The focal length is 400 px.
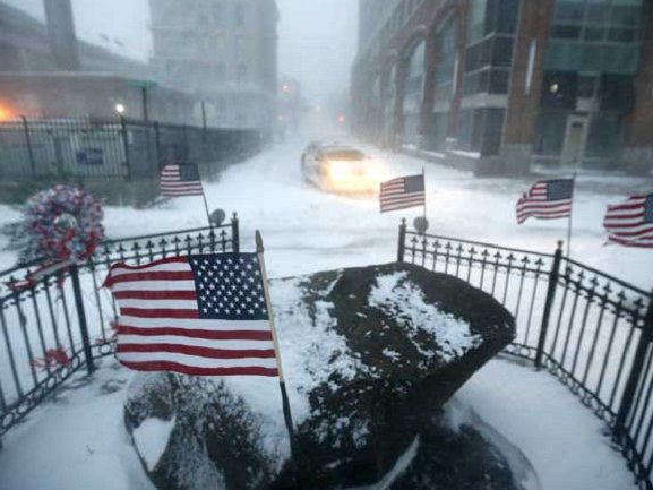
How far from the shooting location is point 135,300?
2681 mm

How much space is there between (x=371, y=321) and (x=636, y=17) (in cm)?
2644

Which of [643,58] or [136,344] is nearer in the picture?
[136,344]

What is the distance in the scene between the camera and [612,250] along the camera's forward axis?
9.08 meters

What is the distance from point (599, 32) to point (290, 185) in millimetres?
18680

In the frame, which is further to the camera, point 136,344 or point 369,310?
point 369,310

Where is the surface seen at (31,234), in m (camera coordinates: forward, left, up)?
(5.01, 3.61, 0.12)

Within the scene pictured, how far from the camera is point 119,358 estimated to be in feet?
8.99

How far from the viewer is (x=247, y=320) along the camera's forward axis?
2460mm

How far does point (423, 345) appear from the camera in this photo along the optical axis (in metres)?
3.45

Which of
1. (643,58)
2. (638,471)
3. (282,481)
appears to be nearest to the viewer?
(282,481)

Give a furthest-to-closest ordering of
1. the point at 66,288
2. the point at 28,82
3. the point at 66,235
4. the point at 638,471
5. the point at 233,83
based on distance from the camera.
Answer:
the point at 233,83 > the point at 28,82 > the point at 66,288 > the point at 66,235 > the point at 638,471

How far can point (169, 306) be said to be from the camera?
8.52 feet

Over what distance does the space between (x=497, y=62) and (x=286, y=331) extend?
20.8 m

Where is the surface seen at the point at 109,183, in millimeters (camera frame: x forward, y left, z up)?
(12863, 6875, 1936)

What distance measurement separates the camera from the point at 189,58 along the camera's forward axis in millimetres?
53791

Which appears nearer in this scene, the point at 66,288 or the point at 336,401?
the point at 336,401

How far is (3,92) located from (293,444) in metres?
32.5

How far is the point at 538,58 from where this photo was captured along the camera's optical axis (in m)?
19.1

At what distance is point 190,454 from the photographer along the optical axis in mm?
3216

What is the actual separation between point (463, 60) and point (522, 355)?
21.9 m

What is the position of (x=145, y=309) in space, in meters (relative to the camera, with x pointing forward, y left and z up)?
(2.67, 1.19, -0.43)

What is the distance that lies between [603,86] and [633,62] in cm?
177
